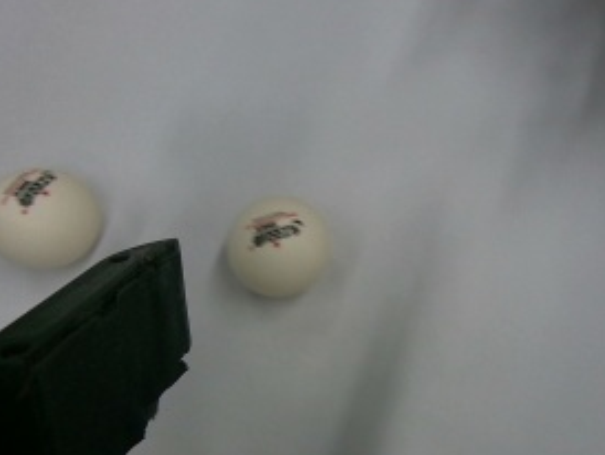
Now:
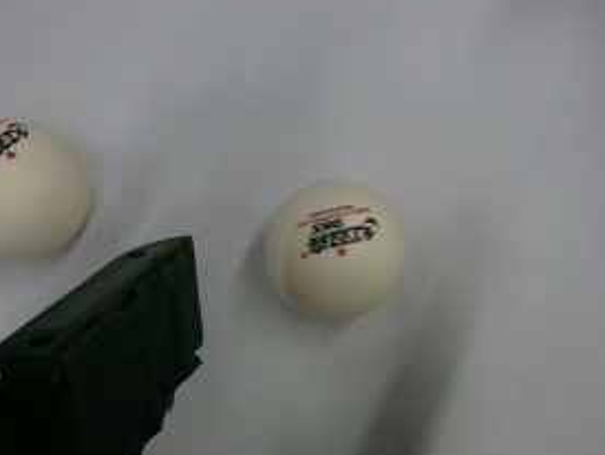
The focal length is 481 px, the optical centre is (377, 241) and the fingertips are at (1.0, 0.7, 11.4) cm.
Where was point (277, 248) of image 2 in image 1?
[234, 246]
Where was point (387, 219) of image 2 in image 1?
[313, 221]
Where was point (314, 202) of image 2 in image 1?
[258, 210]
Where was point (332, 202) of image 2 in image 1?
[269, 209]
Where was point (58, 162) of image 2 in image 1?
[78, 197]
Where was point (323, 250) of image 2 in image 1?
[263, 244]
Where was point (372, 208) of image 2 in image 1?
[299, 213]
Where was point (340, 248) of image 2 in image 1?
[275, 242]
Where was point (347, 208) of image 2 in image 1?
[280, 214]
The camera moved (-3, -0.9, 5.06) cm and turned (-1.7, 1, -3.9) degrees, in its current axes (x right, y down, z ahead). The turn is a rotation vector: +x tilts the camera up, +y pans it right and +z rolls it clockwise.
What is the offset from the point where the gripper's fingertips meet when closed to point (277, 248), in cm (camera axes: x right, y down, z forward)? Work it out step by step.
In image 1: (234, 246)
Lens distortion: small
Corrected for the turn = (234, 246) rotated by (1.7, -1, 3.9) degrees = (225, 222)
Shift in x = 225 - 277 = -52 px
Pixels from centre = 225 - 377 = -152 px
Depth = (focal length · move right - pixels from centre · move ahead) / shift = (481 · (-3) - (-152) · 5.06) / (-52) = (-1443 - (-769.12)) / (-52) = -673.88 / (-52) = 13.0 cm
Right of the camera = (x - centre x) · depth / focal length = (277 - 377) · 13.0 / 481 = -2.7 cm
Down from the camera = (y - centre y) · depth / focal length = (248 - 241) · 13.0 / 481 = 0.2 cm
From the fingertips = (right, down, depth) - fingertips = (-2.7, 0.2, 13.0) - (1.0, 0.7, 11.4) = (-3.7, -0.5, 1.6) cm
Between the fingers? no
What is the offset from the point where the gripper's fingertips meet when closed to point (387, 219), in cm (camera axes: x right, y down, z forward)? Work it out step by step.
In image 1: (313, 221)
Lens distortion: small
Corrected for the turn = (313, 221) rotated by (1.7, -1, 3.9) degrees = (306, 202)
Shift in x = 306 - 387 = -81 px
Pixels from centre = 306 - 377 = -71 px
Depth = (focal length · move right - pixels from centre · move ahead) / shift = (481 · (-3) - (-71) · 5.06) / (-81) = (-1443 - (-359.26)) / (-81) = -1083.74 / (-81) = 13.4 cm
Right of the camera = (x - centre x) · depth / focal length = (387 - 377) · 13.4 / 481 = 0.3 cm
Down from the camera = (y - centre y) · depth / focal length = (219 - 241) · 13.4 / 481 = -0.6 cm
From the fingertips = (right, down, depth) - fingertips = (0.3, -0.6, 13.4) - (1.0, 0.7, 11.4) = (-0.7, -1.3, 2.0) cm
Between the fingers? no
